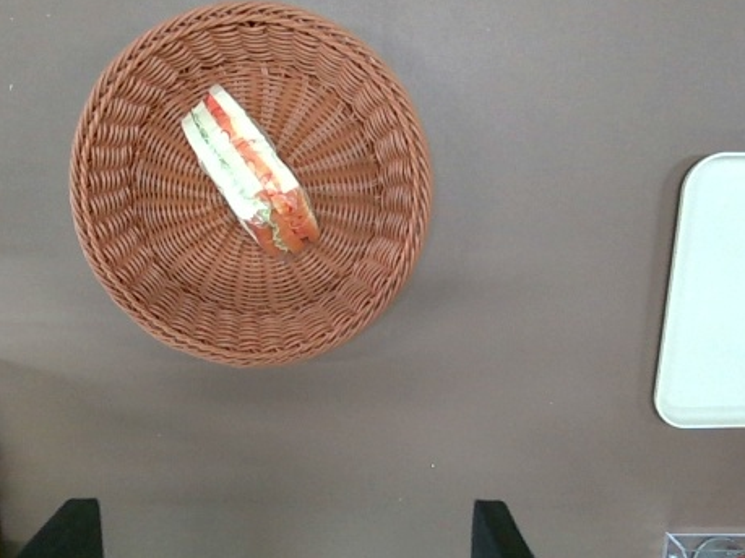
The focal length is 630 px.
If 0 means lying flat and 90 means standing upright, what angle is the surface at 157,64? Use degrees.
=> 60 degrees.
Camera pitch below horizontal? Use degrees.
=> 78 degrees.
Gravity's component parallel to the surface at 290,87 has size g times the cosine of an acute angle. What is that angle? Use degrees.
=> 87 degrees.
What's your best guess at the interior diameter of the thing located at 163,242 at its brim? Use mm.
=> 275mm.
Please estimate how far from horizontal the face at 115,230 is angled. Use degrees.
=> 60 degrees.
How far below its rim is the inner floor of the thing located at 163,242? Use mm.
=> 47mm.
